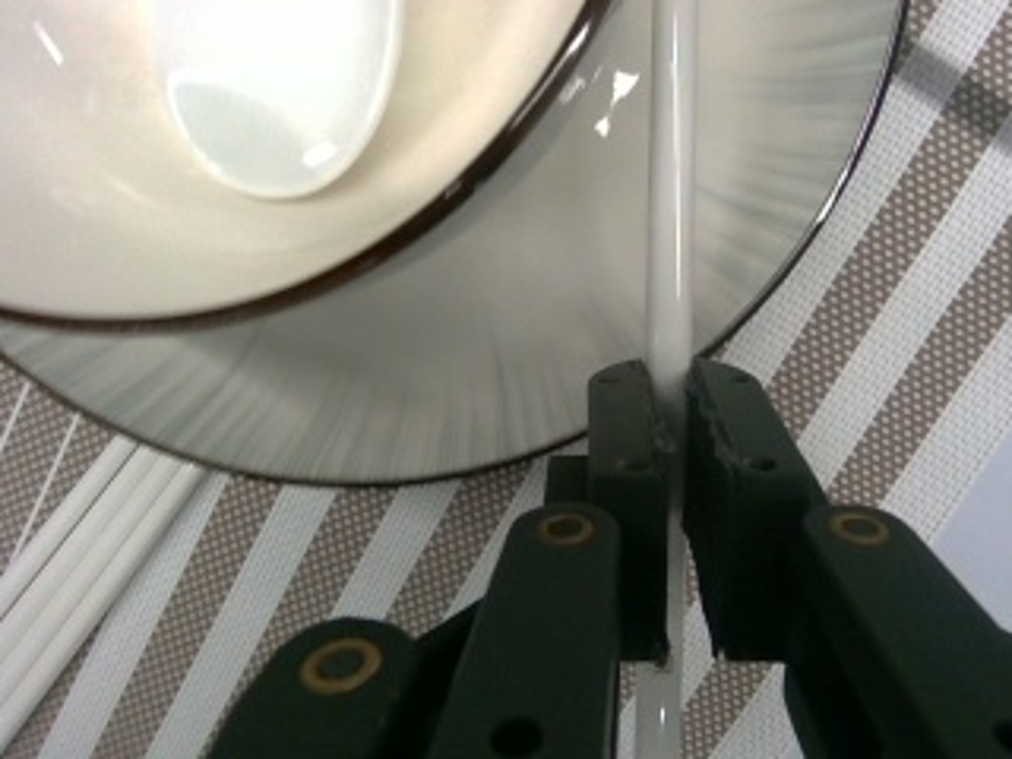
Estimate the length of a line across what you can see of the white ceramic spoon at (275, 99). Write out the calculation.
Actual size ≈ 4.3 cm
Opposite edges: (169, 99), (384, 99)
Apparent size = 384 − 169 = 215 px
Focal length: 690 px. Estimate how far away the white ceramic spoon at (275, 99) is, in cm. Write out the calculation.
Depth = focal length × actual size / apparent size = 690 × 4.3 / 215 = 13.8 cm
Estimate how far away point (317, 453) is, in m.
0.119
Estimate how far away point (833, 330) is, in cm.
14.0
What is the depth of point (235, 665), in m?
0.157
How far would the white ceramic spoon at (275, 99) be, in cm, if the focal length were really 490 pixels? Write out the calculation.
Depth = focal length × actual size / apparent size = 490 × 4.3 / 215 = 9.8 cm
